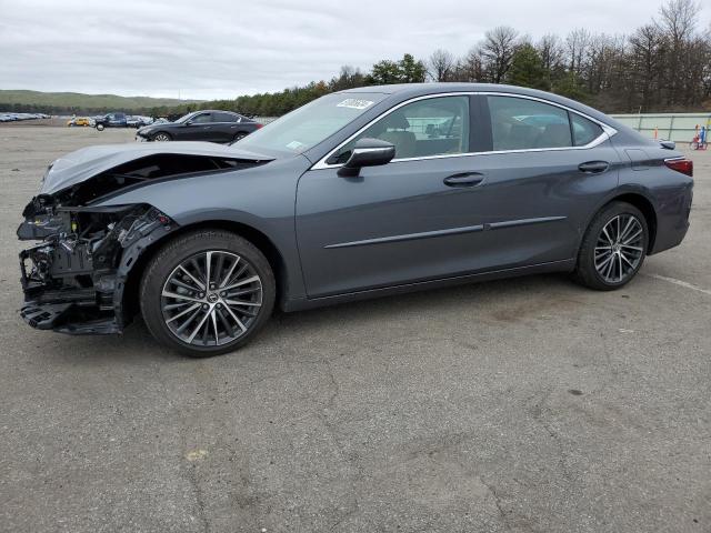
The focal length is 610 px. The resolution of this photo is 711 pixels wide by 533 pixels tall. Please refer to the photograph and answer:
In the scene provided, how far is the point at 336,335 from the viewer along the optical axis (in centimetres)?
402

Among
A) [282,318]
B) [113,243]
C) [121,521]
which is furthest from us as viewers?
[282,318]

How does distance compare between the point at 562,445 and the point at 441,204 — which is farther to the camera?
the point at 441,204

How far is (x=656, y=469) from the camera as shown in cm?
260

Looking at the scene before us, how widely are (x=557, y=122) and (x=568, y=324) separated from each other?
1.57m

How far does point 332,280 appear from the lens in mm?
3850

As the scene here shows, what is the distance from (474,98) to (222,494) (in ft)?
10.4

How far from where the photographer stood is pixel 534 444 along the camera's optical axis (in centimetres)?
277

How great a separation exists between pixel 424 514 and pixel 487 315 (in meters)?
2.28

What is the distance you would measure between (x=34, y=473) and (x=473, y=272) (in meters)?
2.94

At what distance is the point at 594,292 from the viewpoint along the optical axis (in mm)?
4949

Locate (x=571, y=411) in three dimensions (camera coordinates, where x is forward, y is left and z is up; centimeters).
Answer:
(307, -109, -73)

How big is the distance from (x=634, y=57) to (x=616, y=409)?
70985 millimetres

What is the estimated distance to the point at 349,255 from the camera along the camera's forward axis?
3.84 metres

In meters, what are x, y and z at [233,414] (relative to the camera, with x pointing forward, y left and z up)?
(3.01, 0.60, -0.73)

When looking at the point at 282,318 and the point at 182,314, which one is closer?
the point at 182,314

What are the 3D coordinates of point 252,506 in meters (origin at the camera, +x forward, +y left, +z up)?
(2.34, 0.39, -0.92)

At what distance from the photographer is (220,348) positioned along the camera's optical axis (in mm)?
3637

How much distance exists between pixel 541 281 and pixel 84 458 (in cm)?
387

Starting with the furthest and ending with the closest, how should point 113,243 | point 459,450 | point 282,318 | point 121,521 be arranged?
point 282,318, point 113,243, point 459,450, point 121,521

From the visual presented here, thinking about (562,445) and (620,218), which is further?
(620,218)

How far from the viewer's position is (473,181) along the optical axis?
4152mm

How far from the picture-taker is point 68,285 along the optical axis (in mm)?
3561
